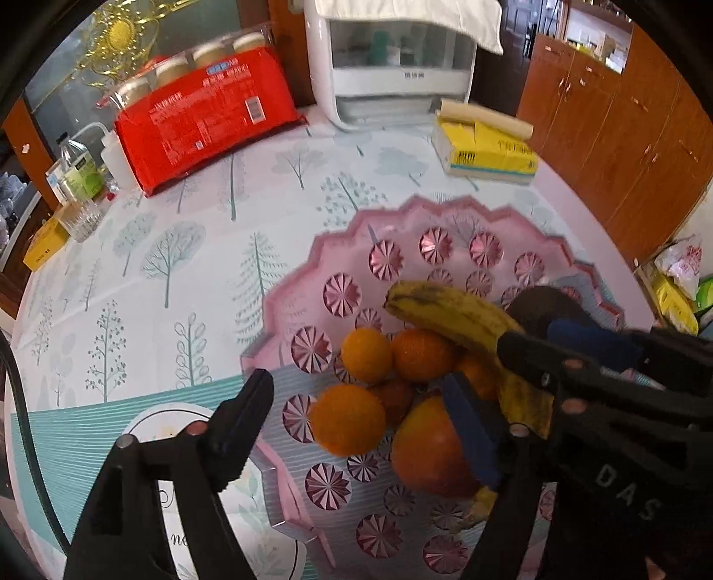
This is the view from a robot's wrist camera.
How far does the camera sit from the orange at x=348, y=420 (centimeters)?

12.5 centimeters.

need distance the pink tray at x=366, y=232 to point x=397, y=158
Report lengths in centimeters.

21.8 centimeters.

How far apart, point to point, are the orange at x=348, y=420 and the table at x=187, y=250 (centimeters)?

26.7 centimeters.

